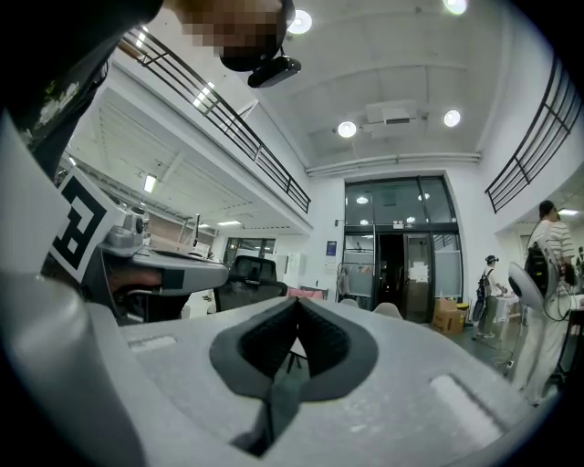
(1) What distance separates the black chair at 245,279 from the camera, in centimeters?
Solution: 82.9 cm
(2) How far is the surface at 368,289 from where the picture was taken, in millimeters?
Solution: 3481 mm
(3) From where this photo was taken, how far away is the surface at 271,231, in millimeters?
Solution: 5357 mm
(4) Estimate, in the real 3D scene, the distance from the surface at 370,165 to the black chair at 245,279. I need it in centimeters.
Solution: 507.3 cm
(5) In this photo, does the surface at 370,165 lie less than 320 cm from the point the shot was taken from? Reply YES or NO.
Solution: NO
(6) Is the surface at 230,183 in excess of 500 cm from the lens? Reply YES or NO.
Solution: NO
